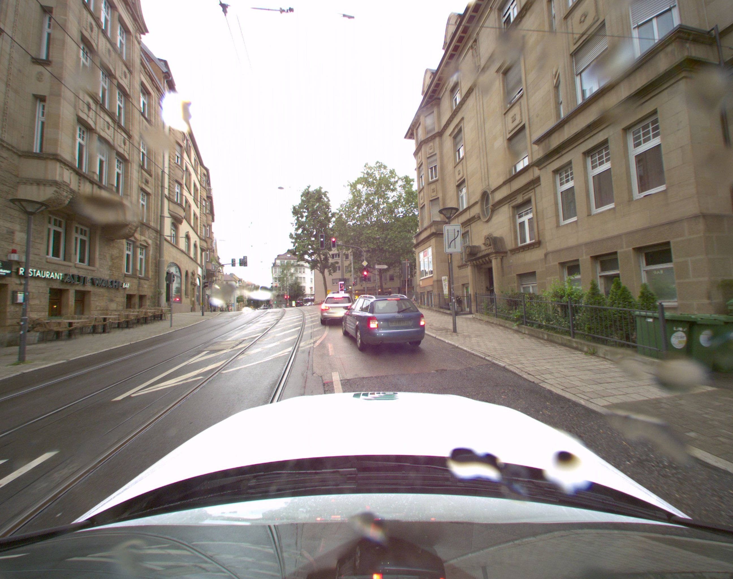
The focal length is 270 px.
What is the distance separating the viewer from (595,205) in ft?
26.9

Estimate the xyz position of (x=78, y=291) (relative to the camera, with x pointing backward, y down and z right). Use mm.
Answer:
(-12626, 151, -13499)

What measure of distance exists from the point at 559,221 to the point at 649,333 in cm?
553

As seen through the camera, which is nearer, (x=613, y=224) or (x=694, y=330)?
(x=694, y=330)

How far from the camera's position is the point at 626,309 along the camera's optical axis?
17.4 ft

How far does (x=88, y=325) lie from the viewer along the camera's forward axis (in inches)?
441

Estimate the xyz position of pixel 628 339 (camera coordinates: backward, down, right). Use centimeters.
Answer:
(-571, 106, 535)

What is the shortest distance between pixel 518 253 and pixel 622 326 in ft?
24.2

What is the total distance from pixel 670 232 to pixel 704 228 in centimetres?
51

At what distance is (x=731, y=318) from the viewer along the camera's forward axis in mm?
5060

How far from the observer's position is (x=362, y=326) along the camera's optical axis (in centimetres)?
712

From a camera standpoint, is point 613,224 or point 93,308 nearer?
point 613,224

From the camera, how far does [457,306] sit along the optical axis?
57.9 ft

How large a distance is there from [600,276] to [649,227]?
1879mm

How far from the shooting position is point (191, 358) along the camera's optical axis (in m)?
6.86

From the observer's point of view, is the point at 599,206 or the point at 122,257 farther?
the point at 122,257

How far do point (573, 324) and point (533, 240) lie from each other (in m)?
5.94

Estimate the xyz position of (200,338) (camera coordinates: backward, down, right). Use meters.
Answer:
(-10.40, 1.90, -6.48)

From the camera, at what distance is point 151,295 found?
18.6 m

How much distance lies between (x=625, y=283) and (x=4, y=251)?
62.0ft

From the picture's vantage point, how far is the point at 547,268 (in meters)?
9.71

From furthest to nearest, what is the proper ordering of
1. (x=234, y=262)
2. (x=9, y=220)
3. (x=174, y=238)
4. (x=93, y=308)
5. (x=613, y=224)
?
(x=234, y=262) → (x=174, y=238) → (x=93, y=308) → (x=9, y=220) → (x=613, y=224)

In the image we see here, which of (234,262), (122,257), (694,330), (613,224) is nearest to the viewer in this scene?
(694,330)
